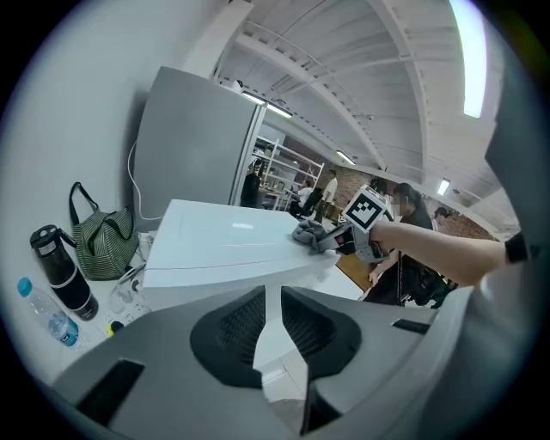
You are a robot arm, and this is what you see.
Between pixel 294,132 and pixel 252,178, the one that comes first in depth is pixel 252,178.
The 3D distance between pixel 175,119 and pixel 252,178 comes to 1.27 m.
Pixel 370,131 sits 2.18 m from the camera.
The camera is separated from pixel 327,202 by 3.73 m.
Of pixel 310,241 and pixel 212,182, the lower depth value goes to pixel 310,241.
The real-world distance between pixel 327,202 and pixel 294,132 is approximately 2.29 m.
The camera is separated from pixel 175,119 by 0.38 m.
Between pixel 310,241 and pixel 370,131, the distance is 3.39 m.
